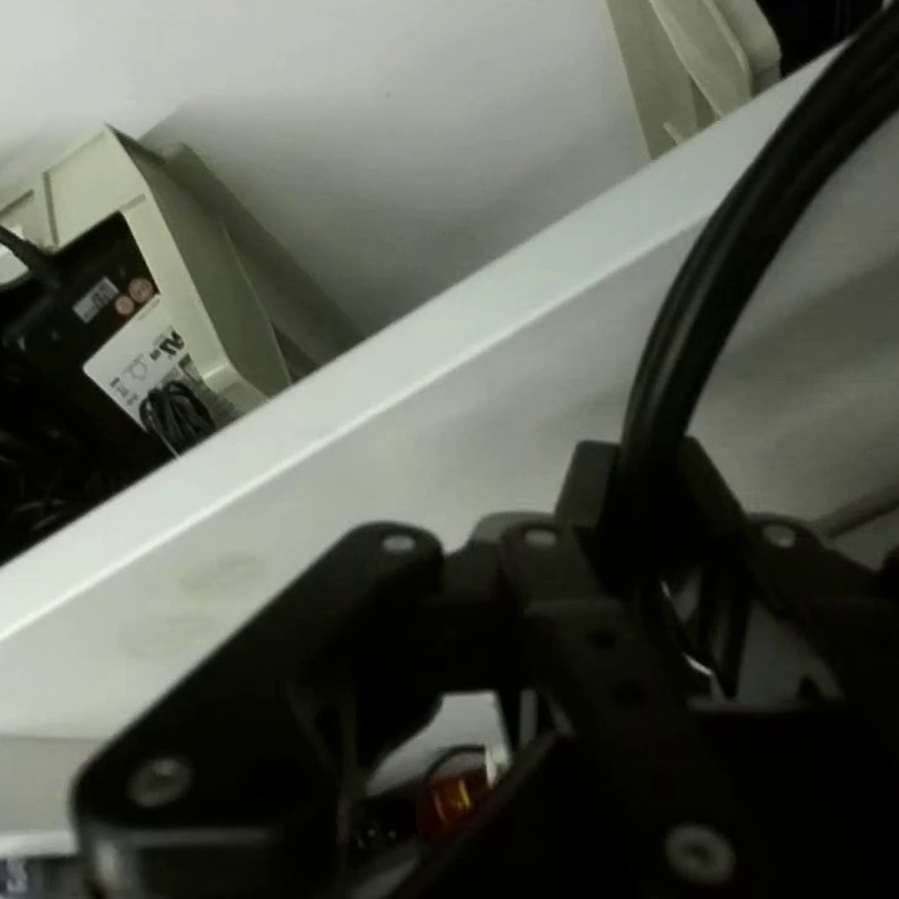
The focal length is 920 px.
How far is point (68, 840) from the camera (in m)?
0.075
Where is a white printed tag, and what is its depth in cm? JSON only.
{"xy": [141, 353], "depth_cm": 40.2}
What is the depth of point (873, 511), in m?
0.319
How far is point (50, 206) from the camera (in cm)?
40.5
